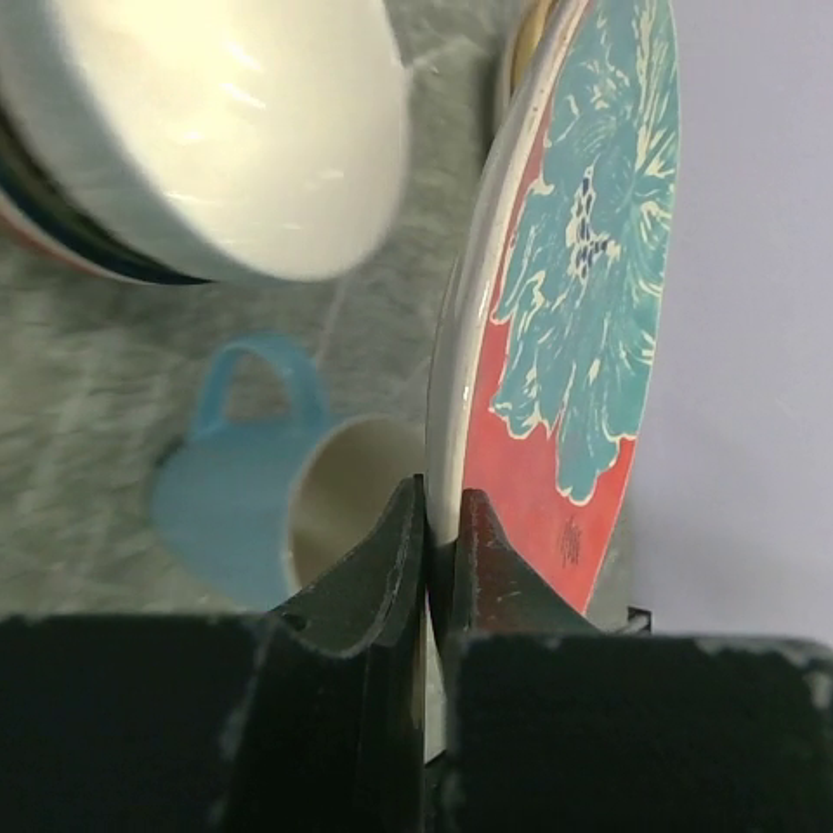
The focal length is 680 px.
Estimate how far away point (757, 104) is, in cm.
68.1
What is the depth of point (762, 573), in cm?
69.7
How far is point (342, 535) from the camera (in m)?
0.296
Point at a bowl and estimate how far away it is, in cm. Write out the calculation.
Location: (229, 137)
Opposite edges: (25, 142), (408, 142)
Apparent span = 408 - 25 = 383 px
Actual span ≈ 10.7 cm
Depth = focal length × actual span / apparent span = 680 × 10.7 / 383 = 19.0 cm
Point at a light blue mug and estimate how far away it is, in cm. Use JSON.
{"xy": [261, 502], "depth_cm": 22.3}
